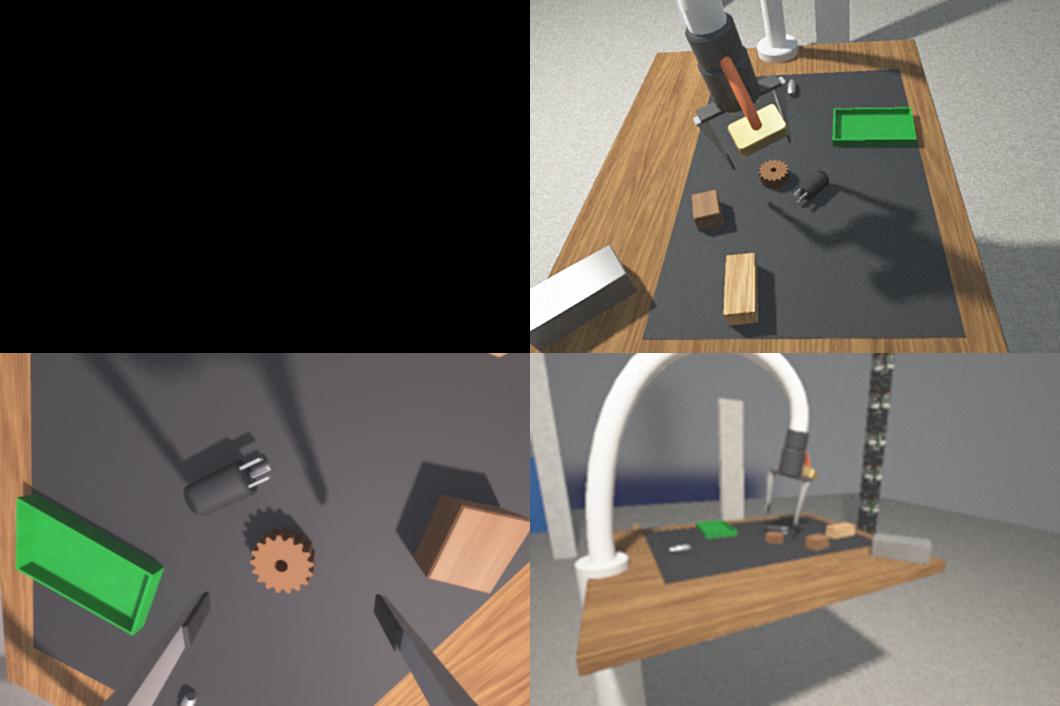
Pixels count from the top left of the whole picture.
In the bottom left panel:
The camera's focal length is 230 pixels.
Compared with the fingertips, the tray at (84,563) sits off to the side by 8 inches left.
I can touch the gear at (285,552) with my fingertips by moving 0 inches left, 0 inches up and 2 inches forward.
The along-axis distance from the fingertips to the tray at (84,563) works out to 4 inches.
